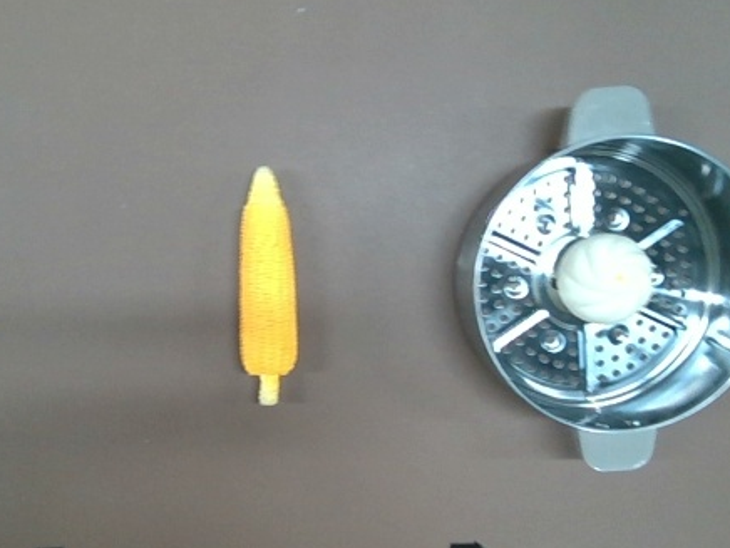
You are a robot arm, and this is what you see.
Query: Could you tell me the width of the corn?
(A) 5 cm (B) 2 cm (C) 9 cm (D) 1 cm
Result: (A)
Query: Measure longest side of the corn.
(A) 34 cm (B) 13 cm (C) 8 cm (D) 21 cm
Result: (D)
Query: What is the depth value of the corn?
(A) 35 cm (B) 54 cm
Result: (B)
